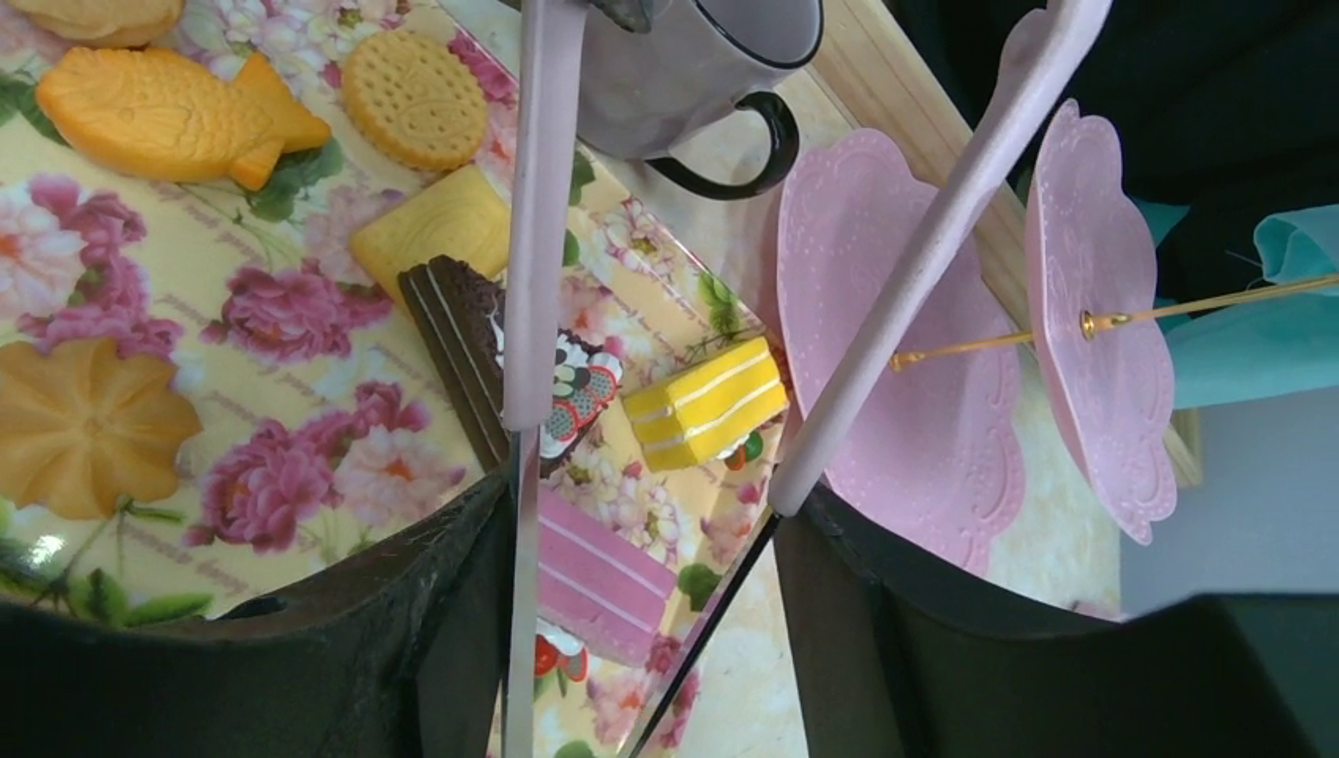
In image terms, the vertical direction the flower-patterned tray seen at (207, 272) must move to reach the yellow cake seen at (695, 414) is down.
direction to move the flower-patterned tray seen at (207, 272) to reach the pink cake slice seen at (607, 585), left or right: right
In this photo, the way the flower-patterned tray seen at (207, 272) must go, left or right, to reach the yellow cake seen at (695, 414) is right.
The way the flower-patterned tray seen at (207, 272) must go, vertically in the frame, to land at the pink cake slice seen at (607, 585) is down.
